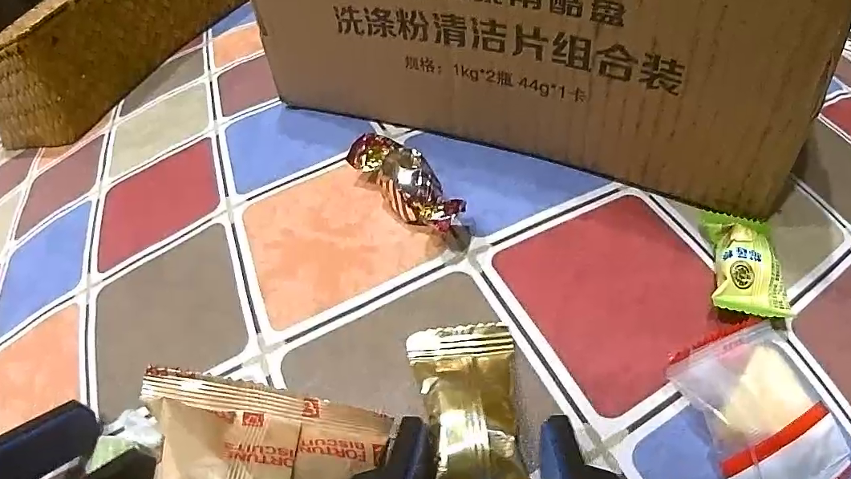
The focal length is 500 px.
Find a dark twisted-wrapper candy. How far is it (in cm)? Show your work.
Location: (407, 180)
Edge pixels: (385, 201), (427, 162)
Apparent span = sqrt((427 - 385)^2 + (201 - 162)^2) = 57 px
Physical span: about 2.0 cm
Depth = focal length * physical span / apparent span = 500 * 2.0 / 57 = 17.5 cm
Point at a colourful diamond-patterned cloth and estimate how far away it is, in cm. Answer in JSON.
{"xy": [206, 232], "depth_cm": 17.9}
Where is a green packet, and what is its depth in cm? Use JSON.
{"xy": [750, 282], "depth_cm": 14.4}
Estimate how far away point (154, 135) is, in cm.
23.1
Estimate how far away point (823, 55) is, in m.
0.11
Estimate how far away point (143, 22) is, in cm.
26.1
